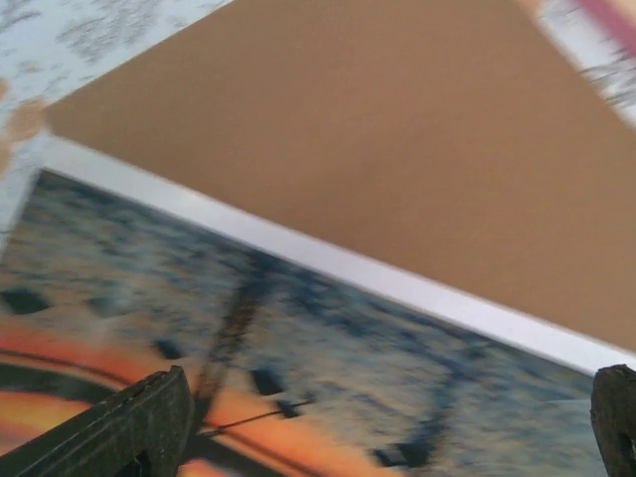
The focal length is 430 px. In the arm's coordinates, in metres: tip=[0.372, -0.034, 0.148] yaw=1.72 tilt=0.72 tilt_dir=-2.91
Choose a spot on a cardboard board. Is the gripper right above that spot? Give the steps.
Cardboard board: at (392, 123)
Spot straight below the gripper: (408, 375)
Error right in the picture ≈ -0.006 m
Error up in the picture ≈ 0.146 m
Picture right, in the arm's axes = (cos(yaw), sin(yaw)) = (cos(1.72), sin(1.72)) = (-0.149, 0.989)
Picture up, in the arm's axes = (-sin(yaw), cos(yaw)) = (-0.989, -0.149)
Move = error right × picture right + error up × picture up = -0.006 × (-0.149, 0.989) + 0.146 × (-0.989, -0.149) = (-0.143, -0.028) m
Target = tip + move = (0.372, -0.034) + (-0.143, -0.028) = (0.229, -0.062) m
Length of the move = √((-0.143)² + (-0.028)²) = 0.146 m
Lined up (within 0.02 m)? 0.146 ≥ 0.02, so no
